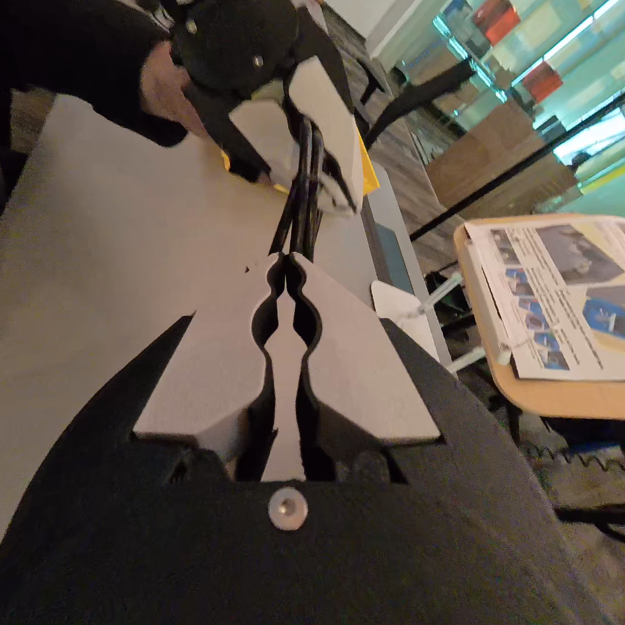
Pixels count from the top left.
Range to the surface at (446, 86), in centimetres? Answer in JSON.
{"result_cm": 133.6}
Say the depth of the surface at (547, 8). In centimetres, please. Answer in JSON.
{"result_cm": 446.2}
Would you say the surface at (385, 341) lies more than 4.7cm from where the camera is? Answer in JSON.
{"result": true}
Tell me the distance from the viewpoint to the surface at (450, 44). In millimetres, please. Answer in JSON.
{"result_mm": 4318}
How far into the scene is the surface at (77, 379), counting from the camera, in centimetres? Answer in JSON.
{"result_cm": 27.4}
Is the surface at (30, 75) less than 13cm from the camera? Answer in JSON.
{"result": false}
